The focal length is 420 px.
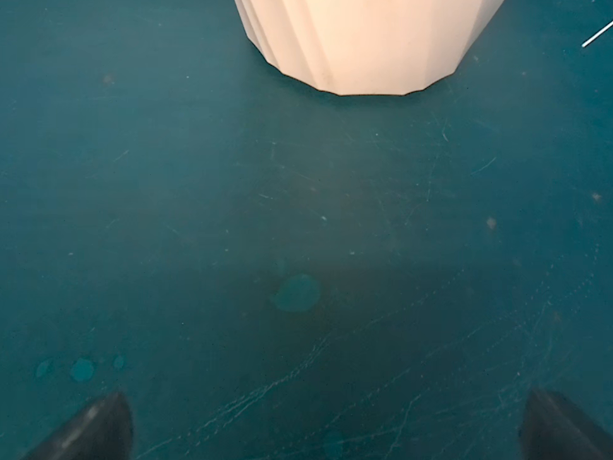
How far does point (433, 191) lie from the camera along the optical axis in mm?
199

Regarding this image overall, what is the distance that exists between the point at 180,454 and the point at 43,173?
131 millimetres

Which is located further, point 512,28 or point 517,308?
point 512,28

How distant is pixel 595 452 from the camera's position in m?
0.078

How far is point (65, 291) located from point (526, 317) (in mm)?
185

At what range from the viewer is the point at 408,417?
0.157 meters

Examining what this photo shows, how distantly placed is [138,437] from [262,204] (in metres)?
0.094

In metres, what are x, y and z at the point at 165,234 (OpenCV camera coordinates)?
(-0.060, 0.001, 0.185)

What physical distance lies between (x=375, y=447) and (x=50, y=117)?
20.3cm

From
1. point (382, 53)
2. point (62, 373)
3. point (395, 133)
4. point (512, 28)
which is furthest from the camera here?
point (512, 28)

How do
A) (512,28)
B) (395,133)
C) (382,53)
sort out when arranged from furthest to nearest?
(512,28) → (395,133) → (382,53)

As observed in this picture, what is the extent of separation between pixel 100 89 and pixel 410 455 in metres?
0.213

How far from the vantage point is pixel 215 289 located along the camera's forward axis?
0.176 meters

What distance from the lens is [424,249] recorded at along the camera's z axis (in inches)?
7.31

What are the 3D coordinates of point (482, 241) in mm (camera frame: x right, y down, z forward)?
(79, 4, 189)

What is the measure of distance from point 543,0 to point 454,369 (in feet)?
0.820

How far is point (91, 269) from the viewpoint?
0.584 feet

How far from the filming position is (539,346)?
0.169 metres

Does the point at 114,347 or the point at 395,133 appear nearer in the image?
the point at 114,347

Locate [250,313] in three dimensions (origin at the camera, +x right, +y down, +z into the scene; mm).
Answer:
(-22, 30, 172)

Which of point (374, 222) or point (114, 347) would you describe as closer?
point (114, 347)

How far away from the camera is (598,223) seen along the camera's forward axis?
0.641 feet

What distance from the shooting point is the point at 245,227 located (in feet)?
0.617
